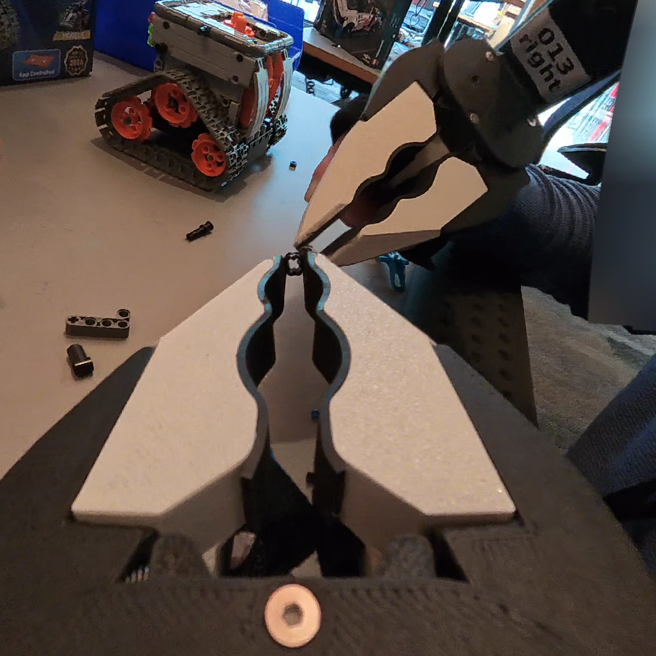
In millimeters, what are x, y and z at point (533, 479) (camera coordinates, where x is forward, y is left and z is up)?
(72, -31, -23)

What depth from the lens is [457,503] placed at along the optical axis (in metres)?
0.068

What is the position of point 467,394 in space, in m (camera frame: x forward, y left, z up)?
(0.086, -0.025, -0.012)

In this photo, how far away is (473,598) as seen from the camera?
0.176ft

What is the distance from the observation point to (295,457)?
227 mm

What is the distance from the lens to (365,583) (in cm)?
5.4

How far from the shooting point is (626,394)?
0.307 m

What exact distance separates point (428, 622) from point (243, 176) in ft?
1.389

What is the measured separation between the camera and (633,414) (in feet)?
0.949

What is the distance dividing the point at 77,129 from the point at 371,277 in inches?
11.43

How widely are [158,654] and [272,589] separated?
0.013m

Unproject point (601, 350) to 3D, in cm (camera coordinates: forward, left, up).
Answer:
(206.8, -119.4, -9.2)

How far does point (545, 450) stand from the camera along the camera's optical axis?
7.6 centimetres

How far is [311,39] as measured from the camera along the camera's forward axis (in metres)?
1.620

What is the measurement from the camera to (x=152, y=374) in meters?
0.086
